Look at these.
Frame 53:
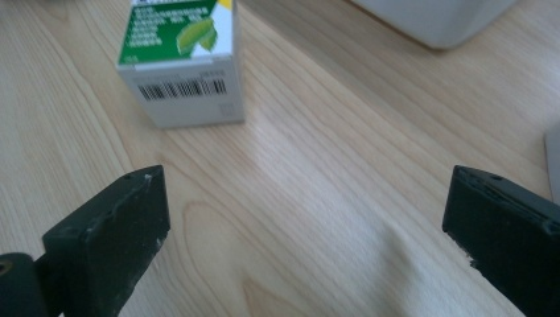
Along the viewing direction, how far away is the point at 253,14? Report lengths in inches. 7.6 inches
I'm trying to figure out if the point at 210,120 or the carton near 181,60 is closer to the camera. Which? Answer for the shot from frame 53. the carton near 181,60
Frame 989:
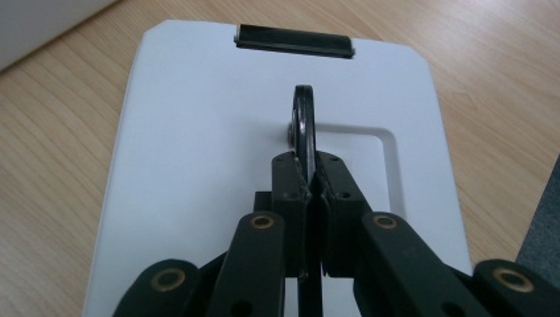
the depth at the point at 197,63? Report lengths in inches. 6.3 inches
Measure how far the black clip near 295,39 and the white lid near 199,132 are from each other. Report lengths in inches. 3.0 inches
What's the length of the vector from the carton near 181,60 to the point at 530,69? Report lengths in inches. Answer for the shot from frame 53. 7.3 inches
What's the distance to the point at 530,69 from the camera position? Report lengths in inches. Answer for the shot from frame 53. 6.2 inches
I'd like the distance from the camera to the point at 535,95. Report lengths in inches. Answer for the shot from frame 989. 8.9 inches
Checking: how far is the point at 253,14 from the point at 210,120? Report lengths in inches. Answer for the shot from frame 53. 3.6 inches
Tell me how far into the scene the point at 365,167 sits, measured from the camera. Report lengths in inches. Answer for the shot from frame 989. 6.5 inches
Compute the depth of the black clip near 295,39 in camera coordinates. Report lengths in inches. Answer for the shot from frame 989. 6.5 inches
